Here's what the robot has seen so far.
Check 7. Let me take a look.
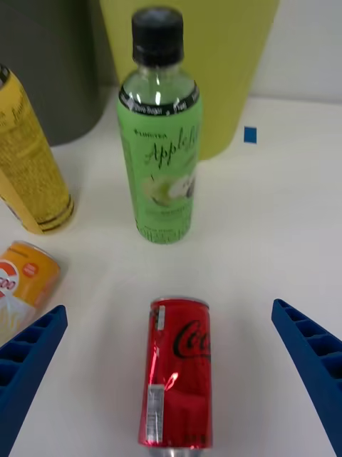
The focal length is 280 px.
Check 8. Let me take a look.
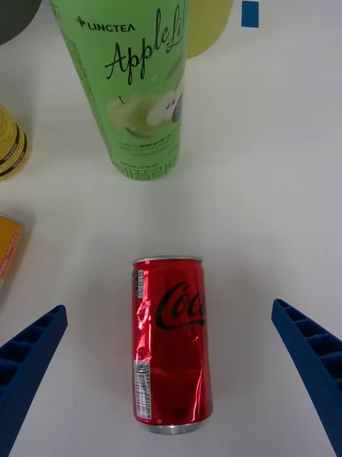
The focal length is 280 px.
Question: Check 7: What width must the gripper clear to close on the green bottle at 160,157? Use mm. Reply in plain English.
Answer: Edge to edge, the green bottle at 160,157 spans 60 mm.

